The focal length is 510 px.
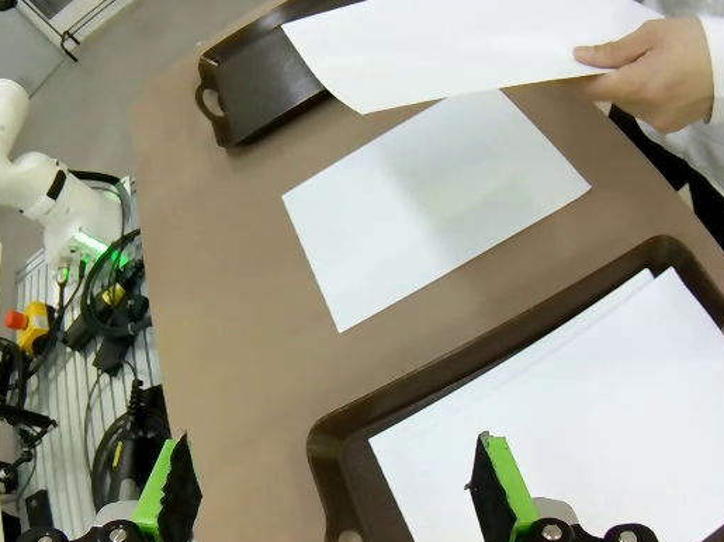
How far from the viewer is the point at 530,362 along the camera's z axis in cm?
41.8

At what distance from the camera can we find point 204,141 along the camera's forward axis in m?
0.741

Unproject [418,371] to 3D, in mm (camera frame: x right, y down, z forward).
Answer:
(49, 86, 430)

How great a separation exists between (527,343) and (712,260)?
200 millimetres

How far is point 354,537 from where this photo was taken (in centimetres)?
39.6

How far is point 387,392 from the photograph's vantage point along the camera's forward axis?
434mm

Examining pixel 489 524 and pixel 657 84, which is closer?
pixel 489 524

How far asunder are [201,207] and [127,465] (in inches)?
15.38

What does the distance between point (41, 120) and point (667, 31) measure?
4.242m

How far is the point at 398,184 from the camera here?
564 mm

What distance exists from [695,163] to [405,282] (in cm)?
42.3

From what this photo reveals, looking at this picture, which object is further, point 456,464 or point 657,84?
point 456,464

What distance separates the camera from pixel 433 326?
1.555 ft

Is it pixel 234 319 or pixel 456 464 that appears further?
pixel 234 319

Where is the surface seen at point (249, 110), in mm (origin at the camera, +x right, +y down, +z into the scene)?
(-166, -243, 724)

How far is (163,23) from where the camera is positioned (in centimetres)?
316.4

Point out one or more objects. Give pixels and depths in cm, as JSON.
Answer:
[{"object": "sheet", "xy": [433, 204], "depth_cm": 53.7}]

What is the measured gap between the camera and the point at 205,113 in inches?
28.28
